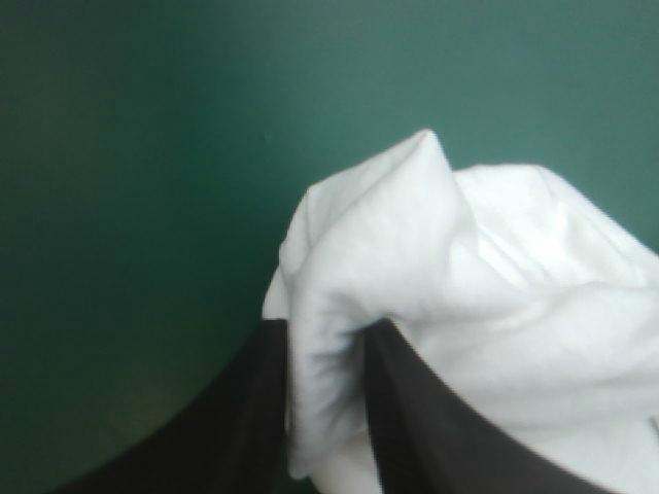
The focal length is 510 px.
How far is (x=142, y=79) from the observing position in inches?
6.89

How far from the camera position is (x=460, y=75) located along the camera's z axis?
165 mm

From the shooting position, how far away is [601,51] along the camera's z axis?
0.161m

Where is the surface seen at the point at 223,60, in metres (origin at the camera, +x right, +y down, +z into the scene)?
(-0.034, -0.054, 0.172)

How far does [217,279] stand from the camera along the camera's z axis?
0.564ft

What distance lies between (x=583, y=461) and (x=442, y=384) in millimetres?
82

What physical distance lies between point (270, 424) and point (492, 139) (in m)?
0.114

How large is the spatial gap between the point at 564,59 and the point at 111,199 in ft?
0.510

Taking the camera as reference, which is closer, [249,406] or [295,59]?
[249,406]

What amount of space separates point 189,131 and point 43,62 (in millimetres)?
57

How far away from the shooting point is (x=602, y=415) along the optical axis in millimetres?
135

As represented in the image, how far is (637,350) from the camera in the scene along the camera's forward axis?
0.129 meters

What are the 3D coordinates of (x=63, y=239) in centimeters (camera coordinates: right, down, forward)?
(-9.0, 0.6, 17.7)

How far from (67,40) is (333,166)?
0.335 ft

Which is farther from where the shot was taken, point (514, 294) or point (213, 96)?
point (213, 96)

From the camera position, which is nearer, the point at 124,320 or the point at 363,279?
the point at 363,279

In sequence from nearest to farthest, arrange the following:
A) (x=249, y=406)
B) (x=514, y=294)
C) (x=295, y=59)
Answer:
1. (x=249, y=406)
2. (x=514, y=294)
3. (x=295, y=59)

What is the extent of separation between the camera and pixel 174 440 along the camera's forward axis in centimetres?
7.0

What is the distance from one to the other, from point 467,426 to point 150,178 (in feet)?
0.446

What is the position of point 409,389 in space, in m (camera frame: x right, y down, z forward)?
(0.014, 0.028, 0.085)

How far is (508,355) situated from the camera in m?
0.129

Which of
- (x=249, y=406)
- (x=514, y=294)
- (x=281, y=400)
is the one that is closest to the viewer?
(x=249, y=406)

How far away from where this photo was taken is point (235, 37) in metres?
0.172
